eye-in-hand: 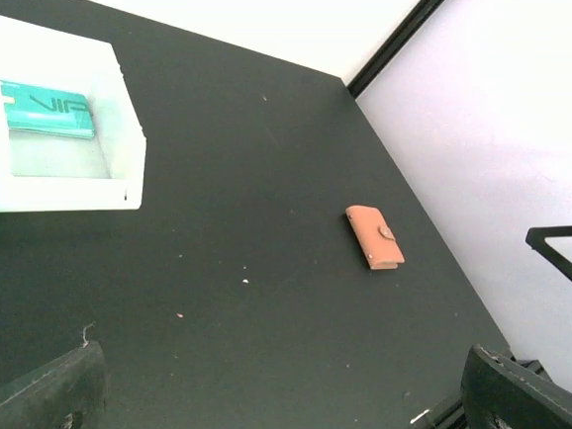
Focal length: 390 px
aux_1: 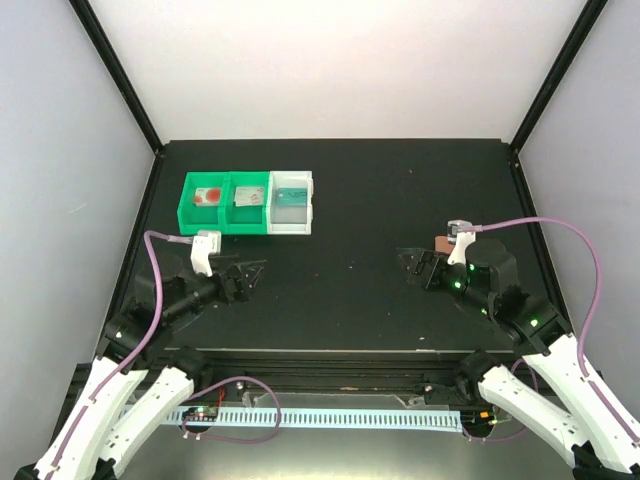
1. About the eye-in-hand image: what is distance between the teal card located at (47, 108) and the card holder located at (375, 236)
About 46 cm
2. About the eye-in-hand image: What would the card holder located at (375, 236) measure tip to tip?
About 11 cm
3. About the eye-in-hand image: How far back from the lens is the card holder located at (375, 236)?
About 60 cm
